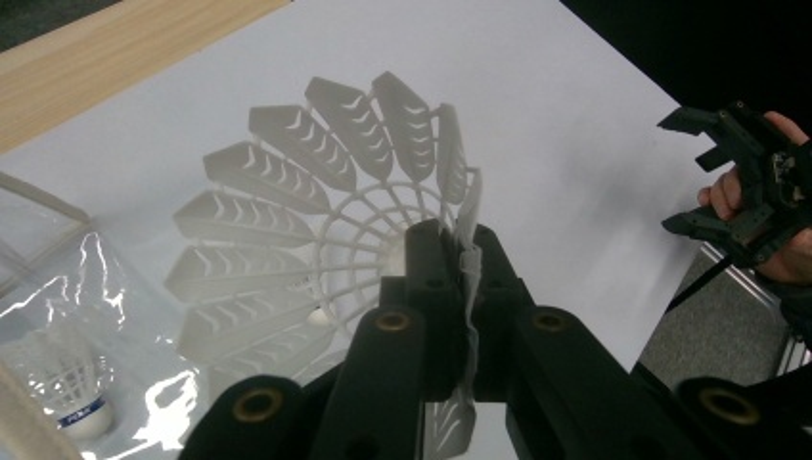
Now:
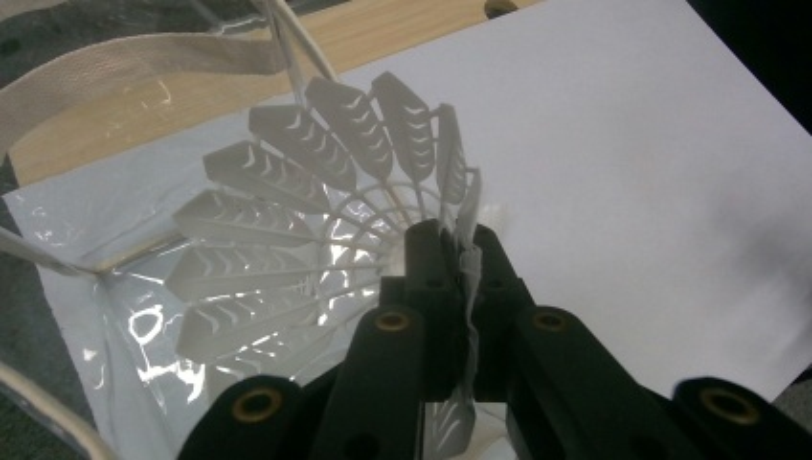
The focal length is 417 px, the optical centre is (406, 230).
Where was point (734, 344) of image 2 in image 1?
[603, 299]
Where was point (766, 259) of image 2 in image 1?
[620, 204]
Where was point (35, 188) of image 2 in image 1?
out of view
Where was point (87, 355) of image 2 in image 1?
out of view
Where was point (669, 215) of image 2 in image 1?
[520, 182]
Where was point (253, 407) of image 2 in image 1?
on the gripper
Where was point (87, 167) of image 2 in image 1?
out of view
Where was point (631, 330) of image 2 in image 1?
hidden
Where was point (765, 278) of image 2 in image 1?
[622, 224]
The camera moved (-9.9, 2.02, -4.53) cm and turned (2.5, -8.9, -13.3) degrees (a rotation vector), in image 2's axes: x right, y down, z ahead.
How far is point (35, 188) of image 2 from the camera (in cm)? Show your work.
Same point in image 1: out of view, so can't triangulate
Depth ~ 34.7 cm
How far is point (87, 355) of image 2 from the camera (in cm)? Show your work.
Same point in image 1: out of view, so can't triangulate
Depth ~ 31.8 cm
